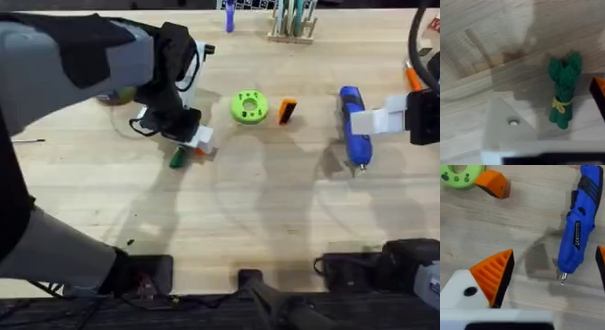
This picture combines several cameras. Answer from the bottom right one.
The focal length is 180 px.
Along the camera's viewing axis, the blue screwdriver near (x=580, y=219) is 305 mm out.
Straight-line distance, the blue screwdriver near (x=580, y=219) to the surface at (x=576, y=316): 195 mm.
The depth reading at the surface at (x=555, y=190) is 350 mm.
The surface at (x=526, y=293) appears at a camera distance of 369 mm.
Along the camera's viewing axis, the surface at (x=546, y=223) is 356 mm out.
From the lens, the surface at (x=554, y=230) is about 354 mm away.
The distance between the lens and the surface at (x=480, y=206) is 374 mm.
